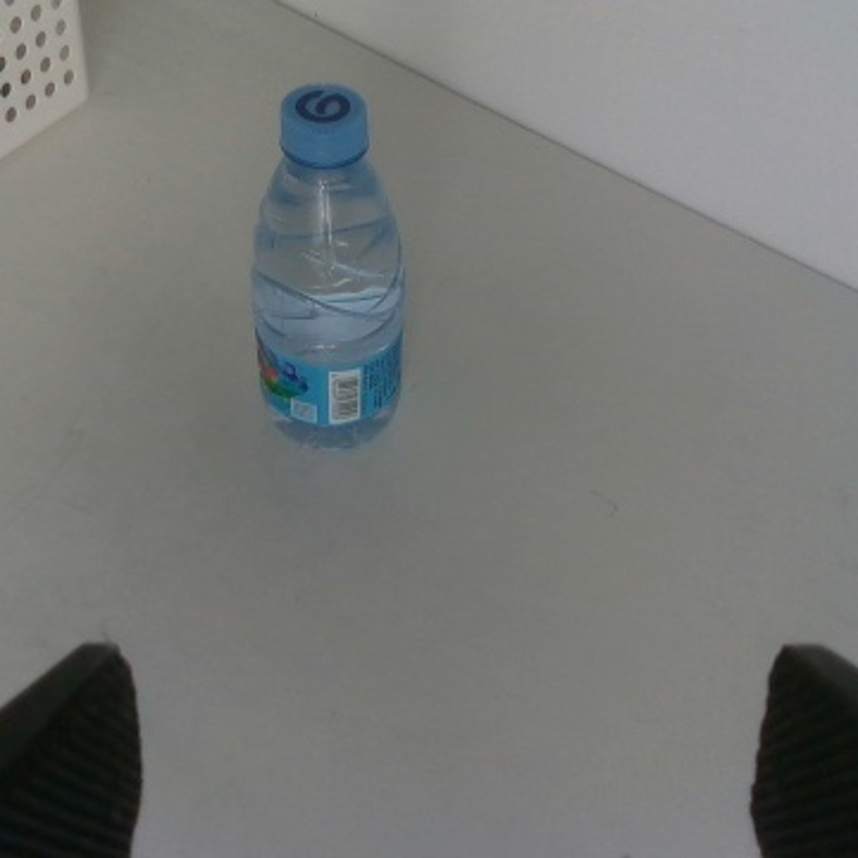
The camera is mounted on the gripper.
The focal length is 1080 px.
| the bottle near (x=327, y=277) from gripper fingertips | 12.0 inches |
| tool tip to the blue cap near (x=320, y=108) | 12.0 inches |
